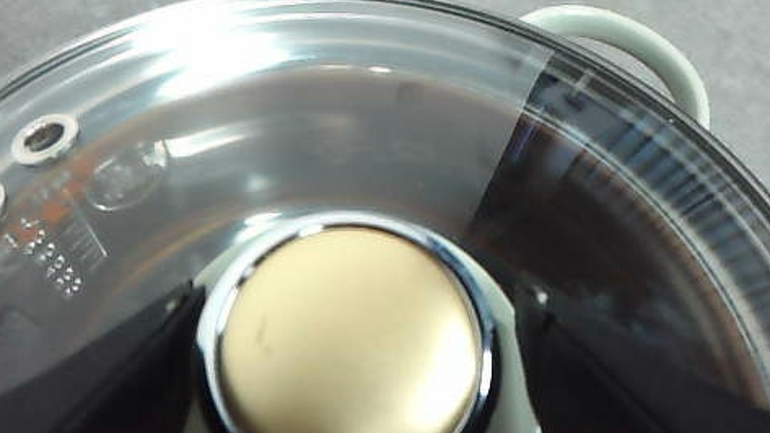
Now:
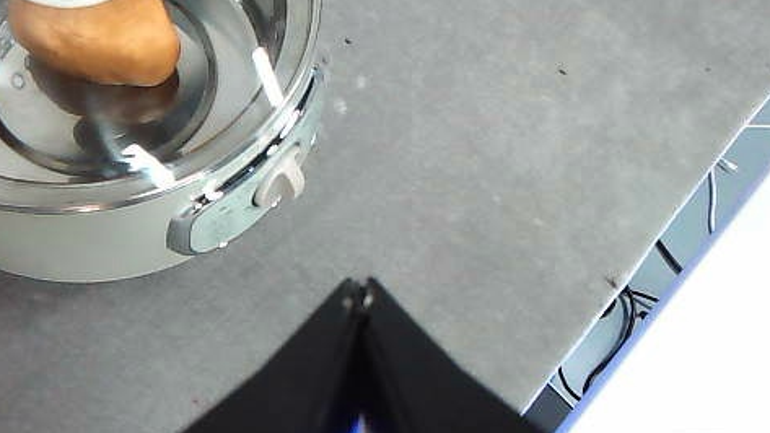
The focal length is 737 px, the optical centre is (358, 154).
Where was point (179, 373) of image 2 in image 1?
out of view
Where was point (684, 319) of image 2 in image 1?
out of view
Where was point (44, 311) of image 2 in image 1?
out of view
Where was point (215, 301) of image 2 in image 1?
out of view
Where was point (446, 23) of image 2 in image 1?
out of view
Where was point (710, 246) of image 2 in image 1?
out of view
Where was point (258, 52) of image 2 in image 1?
hidden
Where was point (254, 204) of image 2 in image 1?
out of view
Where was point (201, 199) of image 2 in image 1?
out of view
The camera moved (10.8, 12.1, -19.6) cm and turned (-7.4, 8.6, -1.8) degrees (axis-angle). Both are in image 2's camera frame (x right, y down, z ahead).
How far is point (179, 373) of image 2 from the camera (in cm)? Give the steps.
In image 1: out of view, so can't triangulate
Depth ~ 43.1 cm
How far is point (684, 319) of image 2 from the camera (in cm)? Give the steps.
In image 1: out of view, so can't triangulate
Depth ~ 49.9 cm
